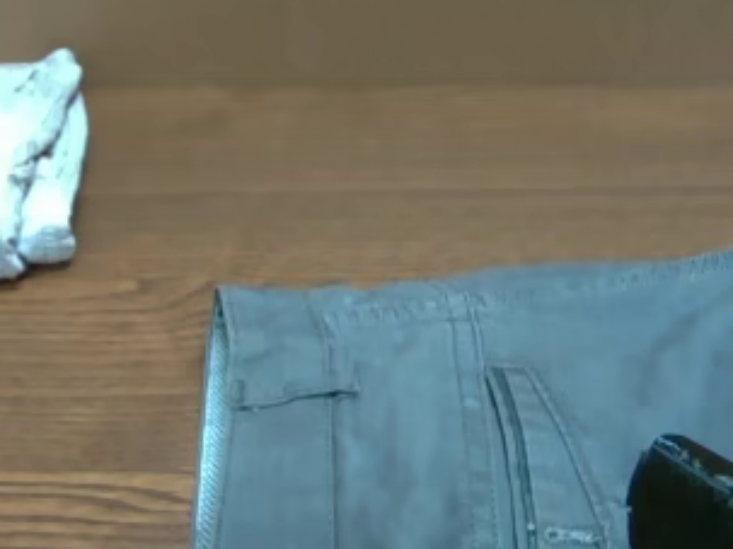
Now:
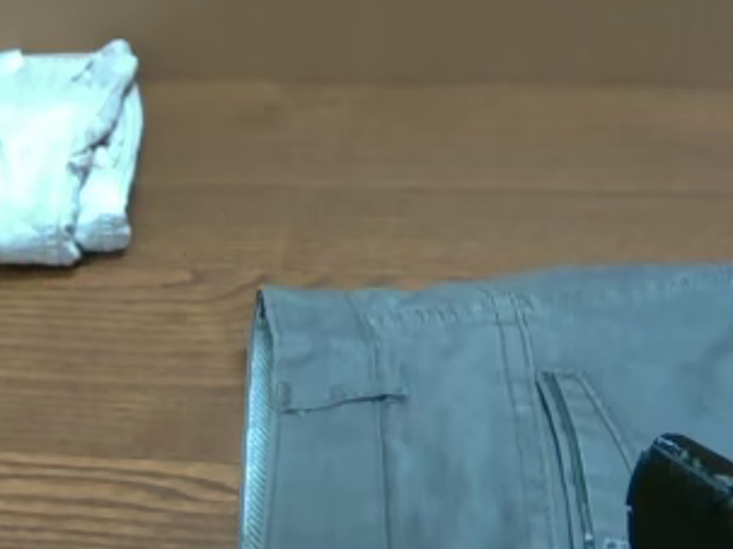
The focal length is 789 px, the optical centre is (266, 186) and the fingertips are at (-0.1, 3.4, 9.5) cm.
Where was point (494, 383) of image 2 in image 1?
[444, 378]
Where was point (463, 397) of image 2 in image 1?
[413, 392]
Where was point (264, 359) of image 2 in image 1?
[222, 357]
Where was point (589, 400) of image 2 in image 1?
[535, 394]
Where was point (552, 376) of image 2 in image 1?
[501, 370]
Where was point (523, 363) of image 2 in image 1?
[473, 359]
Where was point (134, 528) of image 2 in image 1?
[80, 542]
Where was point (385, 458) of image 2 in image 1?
[335, 453]
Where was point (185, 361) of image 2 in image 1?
[131, 371]
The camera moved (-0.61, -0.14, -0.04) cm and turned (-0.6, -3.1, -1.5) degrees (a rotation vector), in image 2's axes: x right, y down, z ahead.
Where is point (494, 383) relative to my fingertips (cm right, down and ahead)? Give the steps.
In image 1: (444, 378)
Lens distortion: small, but the point shifts too little to triangulate reliably
Estimated depth ~ 30.5 cm
Right of the camera = (x - centre x) * depth / focal length = (494 - 266) * 30.5 / 789 = 8.8 cm
Down from the camera = (y - centre y) * depth / focal length = (383 - 186) * 30.5 / 789 = 7.6 cm
Offset = (right, down, depth) - fingertips = (8.8, 7.6, 30.5) - (-0.1, 3.4, 9.5) = (8.9, 4.2, 21.0) cm
Is that point where the fingertips would close? no
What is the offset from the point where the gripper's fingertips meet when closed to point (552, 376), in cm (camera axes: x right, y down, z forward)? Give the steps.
In image 1: (501, 370)
Lens distortion: small, but the point shifts too little to triangulate reliably
Estimated depth ~ 30.9 cm
Right of the camera = (x - centre x) * depth / focal length = (552 - 266) * 30.9 / 789 = 11.2 cm
Down from the camera = (y - centre y) * depth / focal length = (376 - 186) * 30.9 / 789 = 7.4 cm
Offset = (right, down, depth) - fingertips = (11.2, 7.4, 30.9) - (-0.1, 3.4, 9.5) = (11.3, 4.0, 21.4) cm
Is that point where the fingertips would close? no
